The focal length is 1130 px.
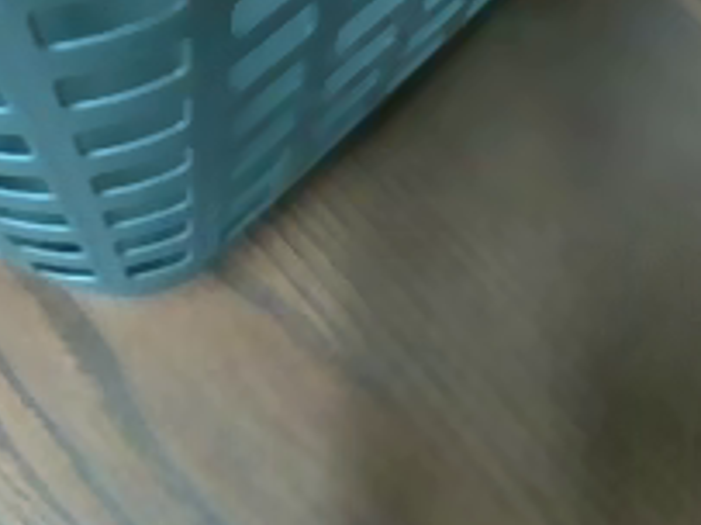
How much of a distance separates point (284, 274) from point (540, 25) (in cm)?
13.2

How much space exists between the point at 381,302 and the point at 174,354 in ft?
0.222

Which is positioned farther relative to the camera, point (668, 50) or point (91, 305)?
point (668, 50)

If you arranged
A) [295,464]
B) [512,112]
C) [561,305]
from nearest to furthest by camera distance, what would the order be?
[295,464]
[561,305]
[512,112]

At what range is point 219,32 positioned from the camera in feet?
0.668

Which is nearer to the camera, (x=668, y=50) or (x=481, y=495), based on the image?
(x=481, y=495)

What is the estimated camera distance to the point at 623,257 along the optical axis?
1.232ft

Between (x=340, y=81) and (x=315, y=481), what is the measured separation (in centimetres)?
12.2

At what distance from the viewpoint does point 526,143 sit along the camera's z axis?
1.274 ft

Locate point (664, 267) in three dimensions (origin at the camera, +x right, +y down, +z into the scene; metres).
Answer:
(0.106, 0.002, 0.375)

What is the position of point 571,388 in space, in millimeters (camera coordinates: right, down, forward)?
(71, 41, 356)

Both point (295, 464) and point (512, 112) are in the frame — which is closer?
point (295, 464)

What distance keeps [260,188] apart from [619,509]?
0.487 feet

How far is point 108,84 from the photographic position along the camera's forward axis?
0.201 metres

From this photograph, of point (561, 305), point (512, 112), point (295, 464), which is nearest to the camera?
point (295, 464)

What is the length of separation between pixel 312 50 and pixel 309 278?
123 mm

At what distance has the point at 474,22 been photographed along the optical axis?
405 millimetres

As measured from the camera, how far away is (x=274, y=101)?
0.849ft

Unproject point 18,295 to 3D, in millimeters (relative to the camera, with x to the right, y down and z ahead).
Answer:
(-103, 11, 354)

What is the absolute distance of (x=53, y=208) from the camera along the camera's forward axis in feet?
0.842

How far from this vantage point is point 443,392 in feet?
1.158

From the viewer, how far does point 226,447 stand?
34.1cm

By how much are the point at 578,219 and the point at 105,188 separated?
180 mm
